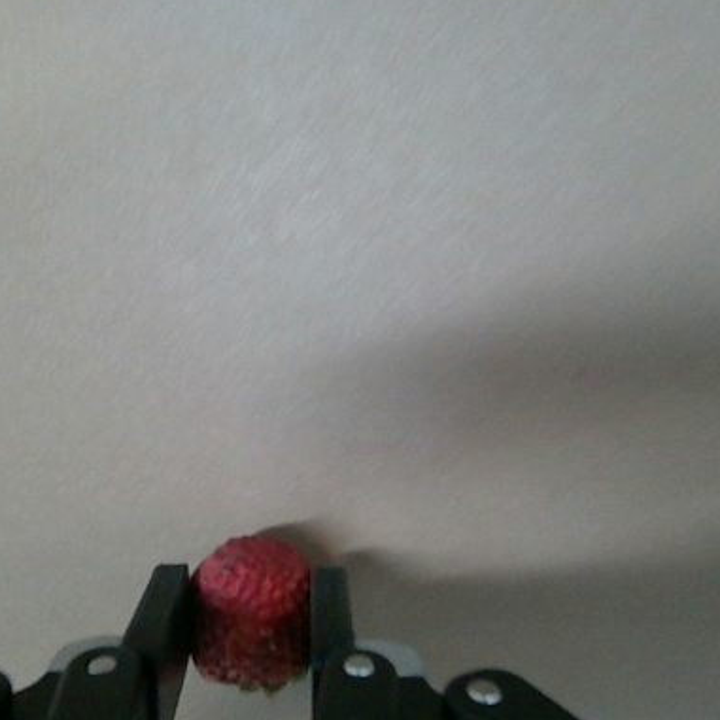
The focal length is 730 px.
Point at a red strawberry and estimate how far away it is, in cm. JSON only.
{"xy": [252, 586], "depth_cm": 14.6}
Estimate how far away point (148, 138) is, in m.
0.171
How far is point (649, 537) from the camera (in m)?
0.150
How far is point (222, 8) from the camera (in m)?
0.163
